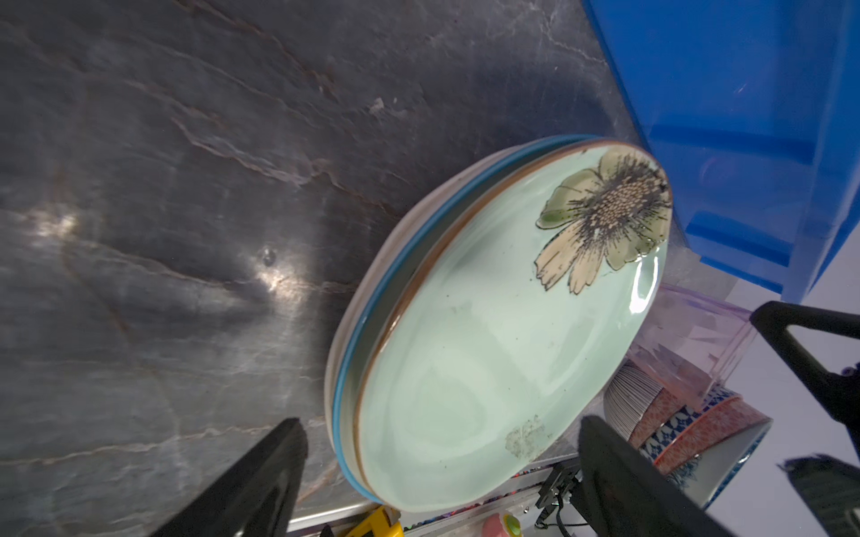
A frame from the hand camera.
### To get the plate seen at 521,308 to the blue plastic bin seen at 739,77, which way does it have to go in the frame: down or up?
up

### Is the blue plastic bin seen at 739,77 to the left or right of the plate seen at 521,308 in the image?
right

